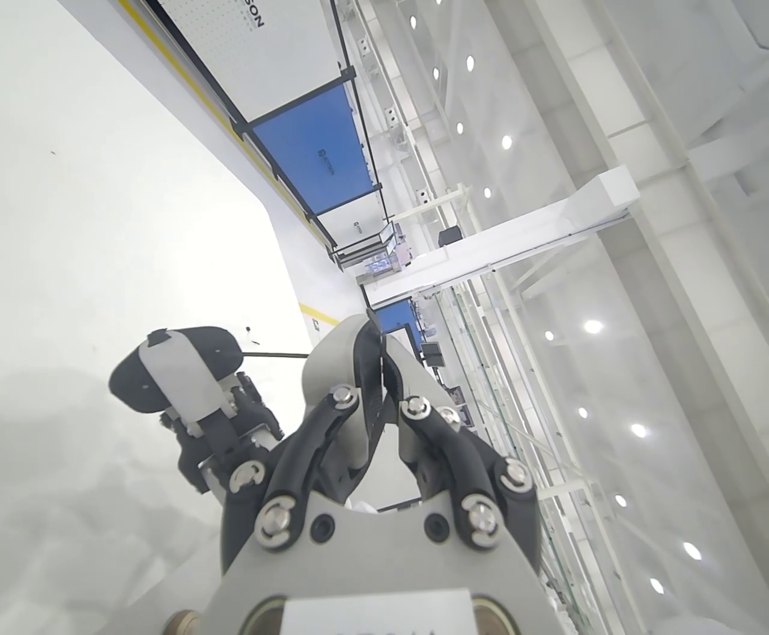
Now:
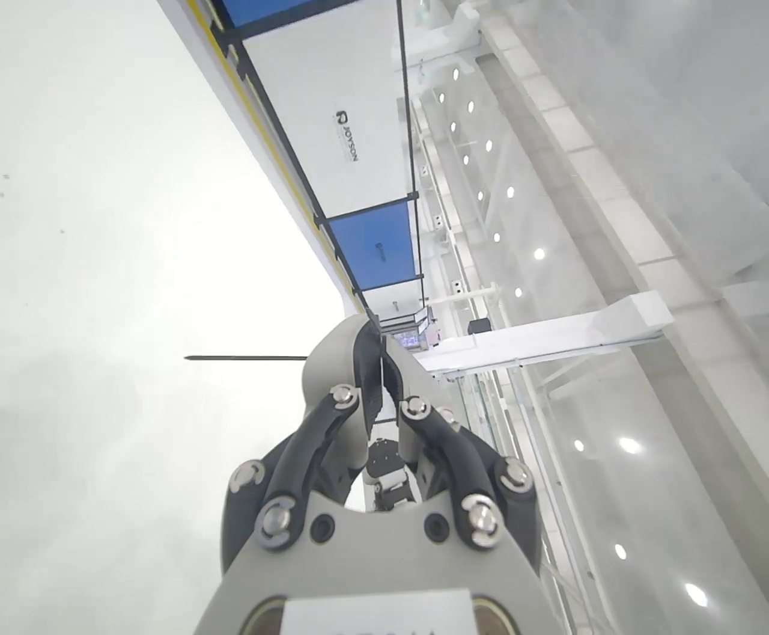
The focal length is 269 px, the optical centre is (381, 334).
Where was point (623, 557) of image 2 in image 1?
[585, 416]
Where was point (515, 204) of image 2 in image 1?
[477, 80]
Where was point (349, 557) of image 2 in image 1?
on the gripper
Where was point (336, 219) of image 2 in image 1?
[261, 123]
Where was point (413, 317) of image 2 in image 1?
[379, 237]
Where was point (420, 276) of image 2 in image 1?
[378, 187]
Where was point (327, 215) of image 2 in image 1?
[248, 119]
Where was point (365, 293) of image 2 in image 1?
[321, 218]
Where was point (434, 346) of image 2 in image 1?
[407, 266]
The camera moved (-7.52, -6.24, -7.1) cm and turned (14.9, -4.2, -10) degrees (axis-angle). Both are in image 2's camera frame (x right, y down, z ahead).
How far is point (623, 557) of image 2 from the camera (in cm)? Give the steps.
Same point in image 1: (585, 416)
Lens distortion: too large to triangulate
Estimated depth ≈ 377.7 cm
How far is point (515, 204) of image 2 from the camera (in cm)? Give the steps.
Same point in image 1: (477, 80)
Lens distortion: small
Corrected for the turn = (477, 80) rotated by (-14.9, 4.2, 10) degrees = (513, 200)
Shift in y = 200 - 204 = -4 px, too small to triangulate
Estimated depth ≈ 515.2 cm
